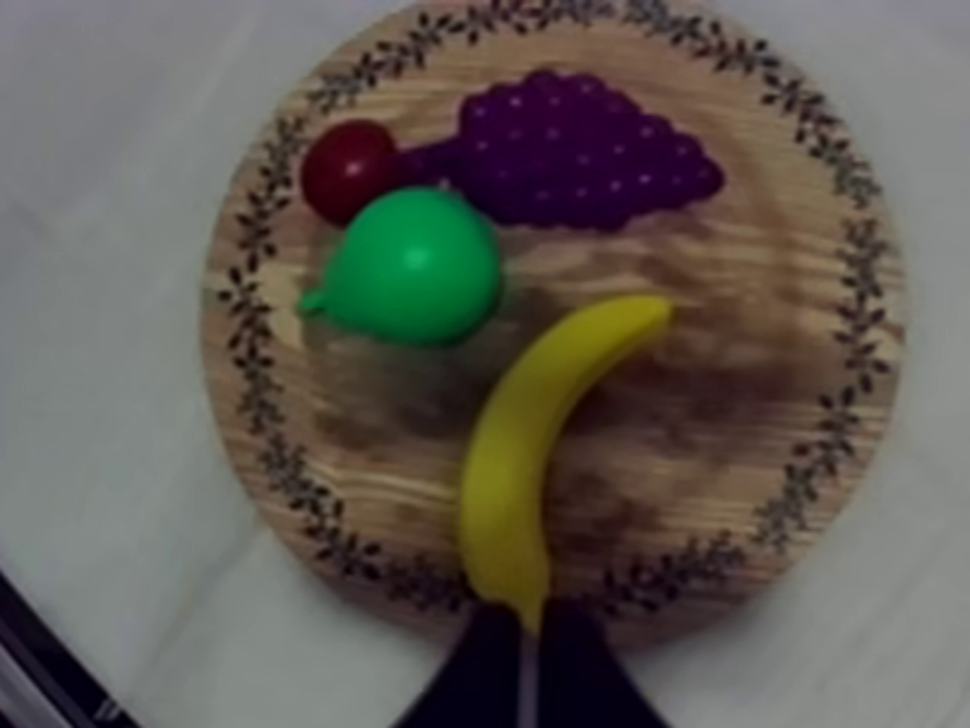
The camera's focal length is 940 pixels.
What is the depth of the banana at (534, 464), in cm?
36.1
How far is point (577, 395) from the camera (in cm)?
36.0
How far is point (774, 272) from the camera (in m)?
0.387
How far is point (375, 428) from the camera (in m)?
0.388
